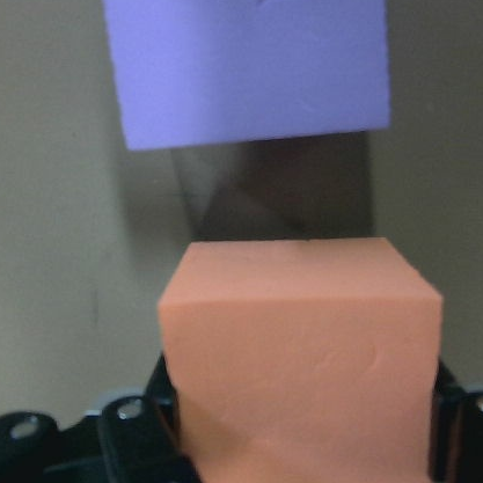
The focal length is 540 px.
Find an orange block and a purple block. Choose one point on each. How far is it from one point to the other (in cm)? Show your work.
Orange block: pixel (301, 343), depth ~ 11.8 cm
Purple block: pixel (240, 44), depth ~ 11.7 cm
Difference in the image plane ~ 6.7 cm
Depth difference = 11.8 - 11.7 = 0.1 cm
Straight-line distance = sqrt(difference in the image plane**2 + depth difference**2) = sqrt(6.7**2 + 0.1**2) = 6.7 cm
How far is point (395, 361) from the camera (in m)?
0.118
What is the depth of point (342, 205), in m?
0.180
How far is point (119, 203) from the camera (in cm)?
18.3
